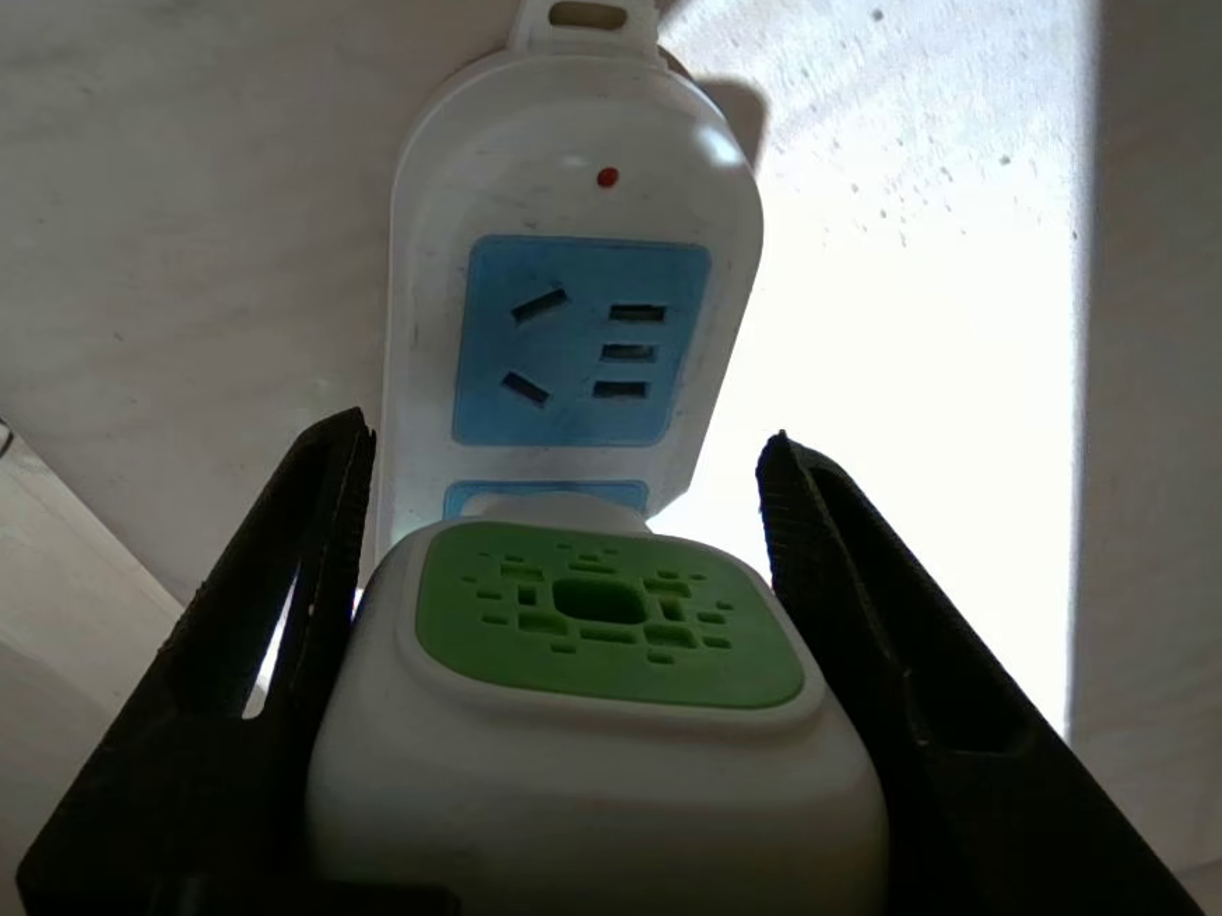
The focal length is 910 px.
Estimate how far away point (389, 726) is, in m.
0.074
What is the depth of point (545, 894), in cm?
6.8
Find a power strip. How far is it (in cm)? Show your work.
Position in the image: (576, 197)
Endpoints: (391, 261), (751, 280)
Size in the image = sqrt((751 - 391)**2 + (280 - 261)**2) = 361 px
Actual size ~ 5.8 cm
Distance = focal length * actual size / size in the image = 910 * 5.8 / 361 = 14.6 cm
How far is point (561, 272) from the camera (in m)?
0.142
